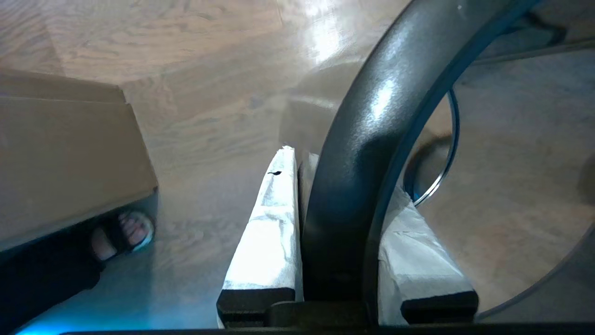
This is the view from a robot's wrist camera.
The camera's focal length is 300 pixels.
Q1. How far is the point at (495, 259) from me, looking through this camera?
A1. 65.3 centimeters.

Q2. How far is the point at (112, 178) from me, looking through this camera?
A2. 68.8 centimeters.

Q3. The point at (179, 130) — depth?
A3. 79.0 centimeters.

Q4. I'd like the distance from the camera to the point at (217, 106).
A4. 75.8 centimeters.

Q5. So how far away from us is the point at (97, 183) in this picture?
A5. 64.8 centimeters.

